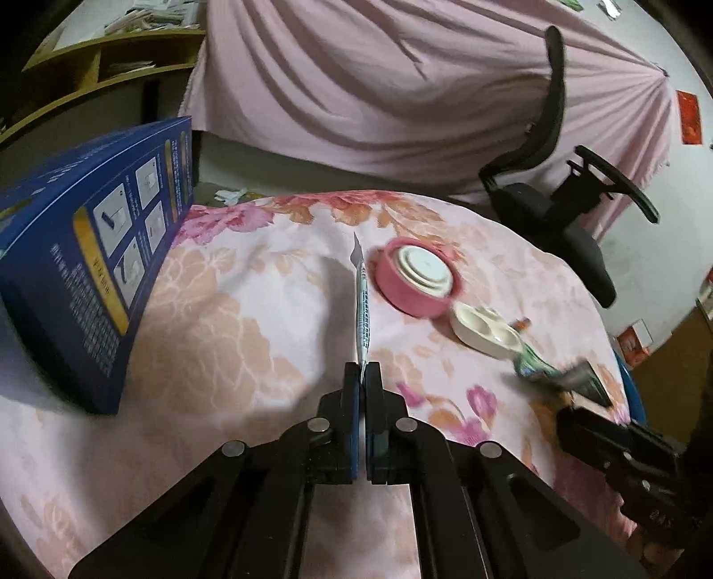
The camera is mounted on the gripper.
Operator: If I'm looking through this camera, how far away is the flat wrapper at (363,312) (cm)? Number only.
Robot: 13.2
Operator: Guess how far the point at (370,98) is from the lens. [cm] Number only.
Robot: 71.1
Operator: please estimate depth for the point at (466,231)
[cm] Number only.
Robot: 24.0
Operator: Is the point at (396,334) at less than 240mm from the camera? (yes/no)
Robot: Yes.
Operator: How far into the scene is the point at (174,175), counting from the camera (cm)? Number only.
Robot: 13.0
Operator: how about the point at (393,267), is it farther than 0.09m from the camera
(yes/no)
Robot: Yes.
